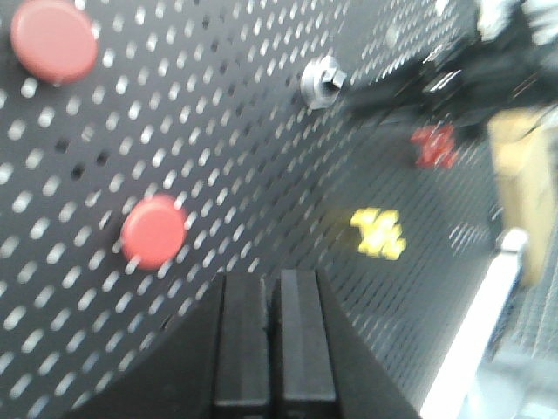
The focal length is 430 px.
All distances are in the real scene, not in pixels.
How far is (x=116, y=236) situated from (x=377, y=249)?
0.254 meters

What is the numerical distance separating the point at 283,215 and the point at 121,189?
14.8 cm

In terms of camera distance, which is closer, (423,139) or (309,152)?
(309,152)

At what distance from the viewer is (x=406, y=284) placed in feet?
1.718

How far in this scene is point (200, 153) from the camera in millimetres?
290

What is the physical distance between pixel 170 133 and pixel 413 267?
1.257 feet

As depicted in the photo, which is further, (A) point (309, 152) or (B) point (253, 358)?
(A) point (309, 152)

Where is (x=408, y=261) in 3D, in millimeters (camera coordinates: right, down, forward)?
(171, 86, 527)

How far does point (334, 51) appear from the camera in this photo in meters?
0.401

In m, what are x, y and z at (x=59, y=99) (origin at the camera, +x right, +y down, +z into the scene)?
(-0.108, -0.047, 0.224)

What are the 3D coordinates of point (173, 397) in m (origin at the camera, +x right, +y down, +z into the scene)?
(-0.014, 0.031, 0.064)

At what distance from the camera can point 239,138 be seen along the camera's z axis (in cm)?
31.8

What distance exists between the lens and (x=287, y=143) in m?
0.361

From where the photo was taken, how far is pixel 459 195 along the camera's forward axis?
645 millimetres

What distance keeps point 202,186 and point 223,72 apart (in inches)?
3.27

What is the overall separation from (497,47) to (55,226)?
0.281 metres

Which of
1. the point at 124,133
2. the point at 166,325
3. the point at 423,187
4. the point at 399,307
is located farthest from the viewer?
the point at 423,187

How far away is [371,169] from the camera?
45.9 centimetres

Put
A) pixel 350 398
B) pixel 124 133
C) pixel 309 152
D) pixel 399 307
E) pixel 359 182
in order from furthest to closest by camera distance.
pixel 399 307
pixel 359 182
pixel 309 152
pixel 124 133
pixel 350 398

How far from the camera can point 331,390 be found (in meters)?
0.068

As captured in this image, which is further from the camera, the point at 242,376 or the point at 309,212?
the point at 309,212

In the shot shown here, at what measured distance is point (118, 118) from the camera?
0.812ft

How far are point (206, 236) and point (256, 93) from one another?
4.59 inches
